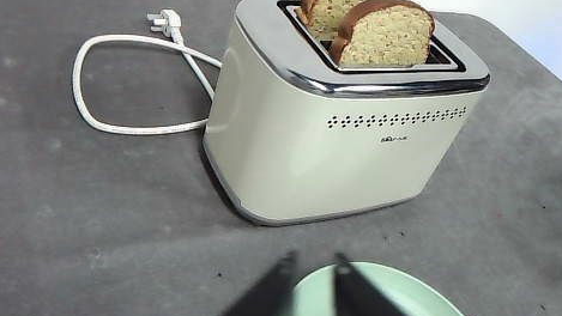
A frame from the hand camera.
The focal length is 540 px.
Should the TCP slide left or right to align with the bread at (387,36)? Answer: right
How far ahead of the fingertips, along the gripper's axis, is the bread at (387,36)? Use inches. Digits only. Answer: 14.7
